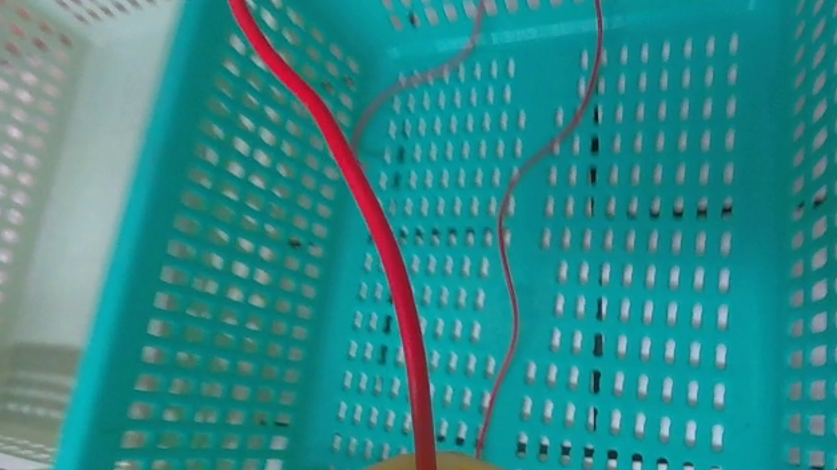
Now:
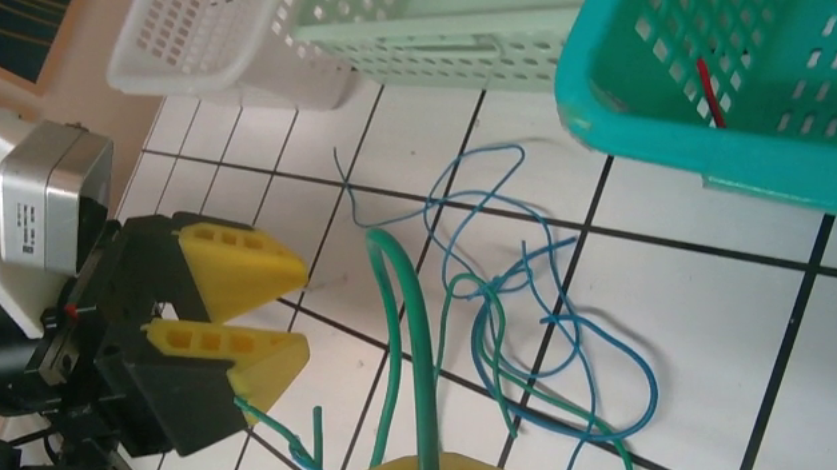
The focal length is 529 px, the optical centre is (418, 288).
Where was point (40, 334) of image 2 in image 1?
out of view
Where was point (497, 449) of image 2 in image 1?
out of view
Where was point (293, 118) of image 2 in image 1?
out of view
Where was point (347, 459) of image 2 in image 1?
out of view
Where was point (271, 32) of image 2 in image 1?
out of view
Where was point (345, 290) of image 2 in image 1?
out of view
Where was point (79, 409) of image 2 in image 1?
out of view
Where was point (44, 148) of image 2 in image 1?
out of view
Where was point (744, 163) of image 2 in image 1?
out of view
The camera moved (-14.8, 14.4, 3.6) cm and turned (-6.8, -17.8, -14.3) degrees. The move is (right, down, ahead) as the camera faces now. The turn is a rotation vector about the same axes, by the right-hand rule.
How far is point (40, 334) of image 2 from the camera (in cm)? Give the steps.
Same point in image 1: out of view, so can't triangulate
Estimated depth ≈ 20.4 cm
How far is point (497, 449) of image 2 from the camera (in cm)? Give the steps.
Same point in image 1: out of view, so can't triangulate
Estimated depth ≈ 27.4 cm
